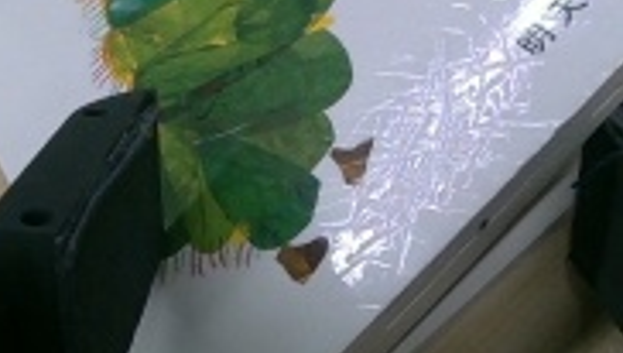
- Please compute the straight-line distance between the spot at x=282, y=25 and the spot at x=607, y=162.
(a) 215 millimeters
(b) 463 millimeters
(c) 100 millimeters
(d) 47 millimeters
- (d) 47 millimeters
- What's the distance to the spot at x=395, y=251 from the camera position?
(a) 27 millimeters
(b) 87 millimeters
(c) 15 millimeters
(d) 48 millimeters
- (b) 87 millimeters
- Can you tell how far the spot at x=422, y=97 is from the camera?
(a) 40 millimeters
(b) 91 millimeters
(c) 139 millimeters
(d) 60 millimeters
- (b) 91 millimeters
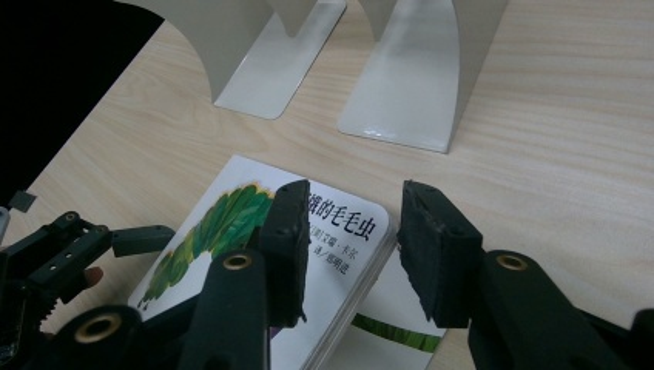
- Please compute the straight-line distance between the spot at x=444, y=346 and the spot at x=381, y=67.
(a) 44 millimeters
(b) 93 millimeters
(c) 194 millimeters
(d) 21 millimeters
- (c) 194 millimeters
- What's the distance to the spot at x=184, y=195 from the camera position?
(a) 146 millimeters
(b) 1064 millimeters
(c) 284 millimeters
(d) 549 millimeters
- (c) 284 millimeters
- Can you tell how far the spot at x=444, y=346 is from the camera?
(a) 163 millimeters
(b) 100 millimeters
- (a) 163 millimeters
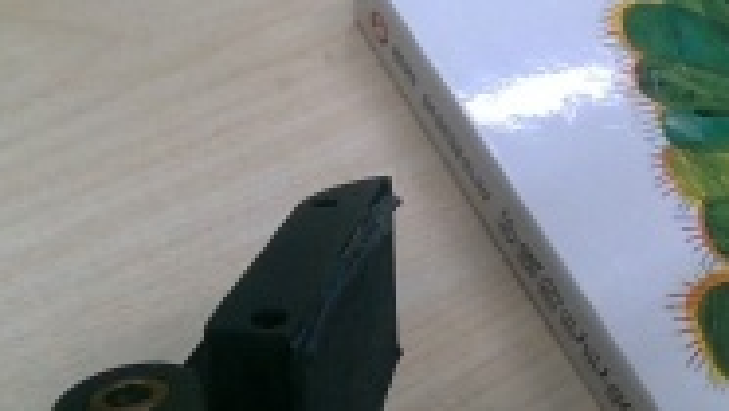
- Please compute the straight-line distance between the spot at x=570, y=256 and the spot at x=460, y=377. A rough figure will do.
- 27 millimeters.
- What's the distance to the spot at x=656, y=146 from the camera position?
(a) 71 millimeters
(b) 298 millimeters
(c) 145 millimeters
- (c) 145 millimeters
- Can you tell how far the spot at x=460, y=377 is from the camera?
(a) 139 millimeters
(b) 18 millimeters
(c) 70 millimeters
(d) 35 millimeters
- (a) 139 millimeters
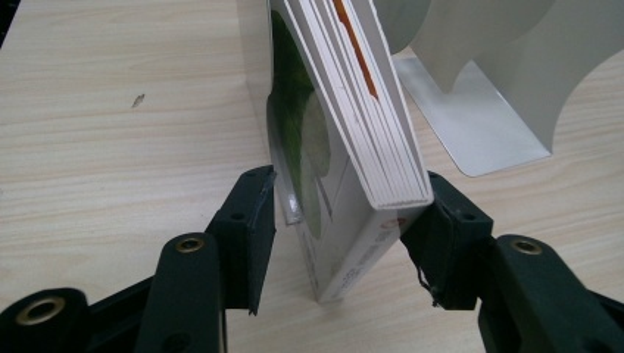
- Please compute the straight-line distance between the spot at x=464, y=289 and the spot at x=6, y=197.
(a) 259 millimeters
(b) 482 millimeters
- (a) 259 millimeters
- What's the distance to the spot at x=6, y=197 from the camera position?
(a) 396 millimeters
(b) 199 millimeters
(c) 100 millimeters
(d) 787 millimeters
- (b) 199 millimeters
- Can you tell how far the spot at x=227, y=211 is from the camera?
(a) 119 millimeters
(b) 80 millimeters
- (b) 80 millimeters
